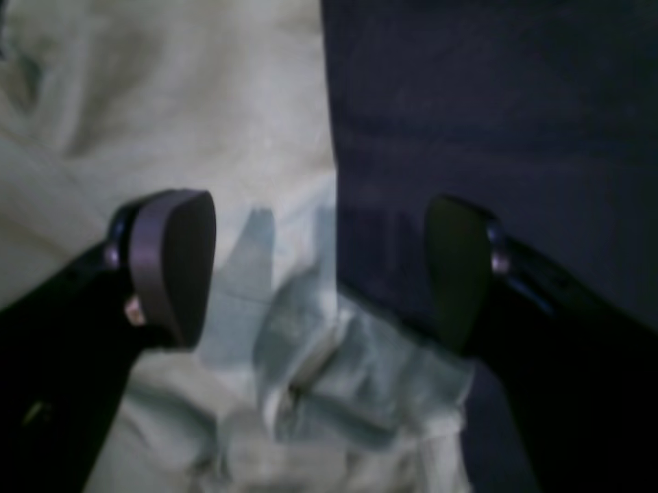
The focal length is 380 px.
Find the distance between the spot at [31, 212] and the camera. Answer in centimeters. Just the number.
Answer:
21.2
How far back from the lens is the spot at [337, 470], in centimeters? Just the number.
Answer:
25.2
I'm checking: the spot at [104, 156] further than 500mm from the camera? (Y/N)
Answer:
N.
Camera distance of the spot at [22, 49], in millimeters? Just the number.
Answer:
192
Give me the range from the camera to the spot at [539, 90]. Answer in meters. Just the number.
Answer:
0.197
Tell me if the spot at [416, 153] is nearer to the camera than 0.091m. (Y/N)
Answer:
N.
